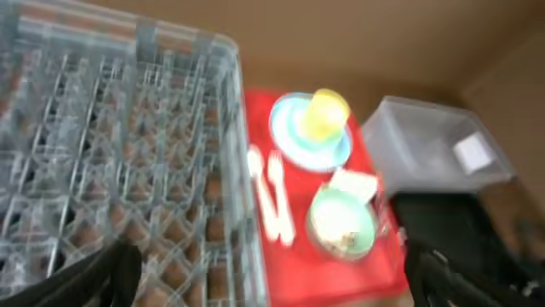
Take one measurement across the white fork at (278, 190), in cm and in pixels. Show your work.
Physical size ≈ 17.1 cm
Opposite edges: (271, 152), (290, 245)
Size in the image = sqrt((290 - 271)^2 + (245 - 152)^2) = 95 px
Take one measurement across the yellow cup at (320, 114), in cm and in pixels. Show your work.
Physical size ≈ 7.3 cm
Opposite edges: (308, 108), (344, 126)
Size in the image = sqrt((344 - 308)^2 + (126 - 108)^2) = 40 px
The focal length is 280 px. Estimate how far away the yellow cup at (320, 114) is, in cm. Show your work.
Depth = focal length * physical size / size in the image = 280 * 7.3 / 40 = 51.1 cm
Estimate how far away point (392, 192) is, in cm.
56.3
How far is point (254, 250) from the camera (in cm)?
32.9
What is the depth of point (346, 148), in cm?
58.2
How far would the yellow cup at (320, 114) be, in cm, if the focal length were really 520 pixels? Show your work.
Depth = focal length * physical size / size in the image = 520 * 7.3 / 40 = 94.9 cm
